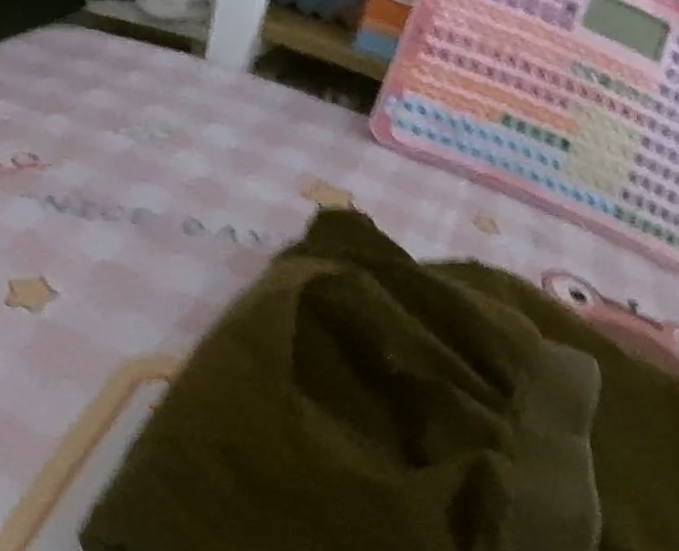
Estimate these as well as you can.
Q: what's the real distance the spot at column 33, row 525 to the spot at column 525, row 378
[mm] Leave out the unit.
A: 190
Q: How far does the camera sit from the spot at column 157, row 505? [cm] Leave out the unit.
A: 19.1
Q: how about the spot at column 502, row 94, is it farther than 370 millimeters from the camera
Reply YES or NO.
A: YES.
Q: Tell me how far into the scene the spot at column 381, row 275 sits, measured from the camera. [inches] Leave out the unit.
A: 11.0
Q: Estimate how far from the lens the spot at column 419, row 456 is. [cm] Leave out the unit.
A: 21.6
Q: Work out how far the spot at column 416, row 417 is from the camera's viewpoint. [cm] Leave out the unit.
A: 22.5
